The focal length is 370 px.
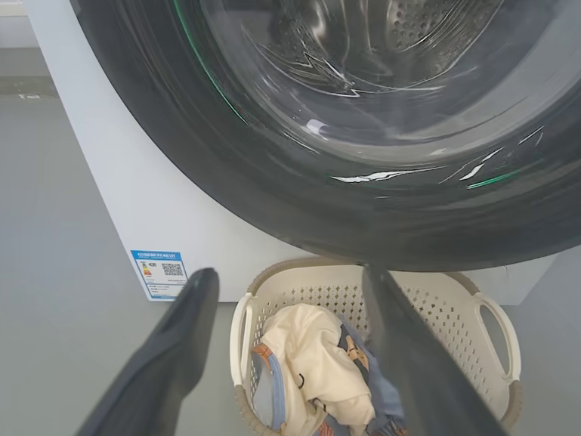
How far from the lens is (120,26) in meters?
0.279

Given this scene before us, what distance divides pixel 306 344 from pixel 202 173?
0.210m

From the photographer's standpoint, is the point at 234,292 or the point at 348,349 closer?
the point at 348,349

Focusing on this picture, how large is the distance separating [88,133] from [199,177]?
0.392 feet

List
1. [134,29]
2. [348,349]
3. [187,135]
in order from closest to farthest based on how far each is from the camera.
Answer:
[134,29] → [187,135] → [348,349]

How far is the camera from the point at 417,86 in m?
0.366

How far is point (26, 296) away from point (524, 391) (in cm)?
73.0

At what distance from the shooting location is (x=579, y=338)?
1.755ft

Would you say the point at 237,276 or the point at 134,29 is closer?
the point at 134,29

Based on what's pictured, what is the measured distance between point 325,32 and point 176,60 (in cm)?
14.0

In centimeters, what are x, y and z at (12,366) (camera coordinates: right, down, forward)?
(-37.1, 19.8, 50.4)

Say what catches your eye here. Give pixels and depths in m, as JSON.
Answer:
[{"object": "basket", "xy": [468, 301], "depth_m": 0.443}, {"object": "white washing machine", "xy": [119, 135], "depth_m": 0.372}]

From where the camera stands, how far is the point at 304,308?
1.453 ft

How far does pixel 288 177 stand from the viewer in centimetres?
36.8

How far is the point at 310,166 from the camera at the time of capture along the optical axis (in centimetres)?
36.5

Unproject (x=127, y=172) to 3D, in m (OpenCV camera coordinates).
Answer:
(-0.173, -0.048, 0.402)

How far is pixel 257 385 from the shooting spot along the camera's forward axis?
0.393 metres

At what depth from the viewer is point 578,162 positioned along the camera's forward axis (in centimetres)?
31.7
